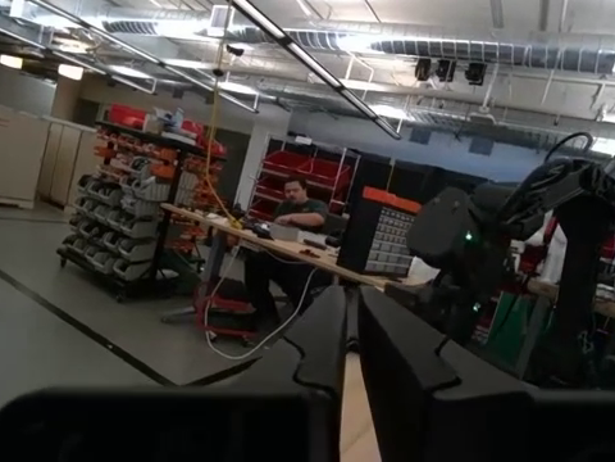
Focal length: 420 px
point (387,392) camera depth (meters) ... 0.08
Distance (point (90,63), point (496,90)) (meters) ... 5.28
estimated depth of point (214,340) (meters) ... 3.12
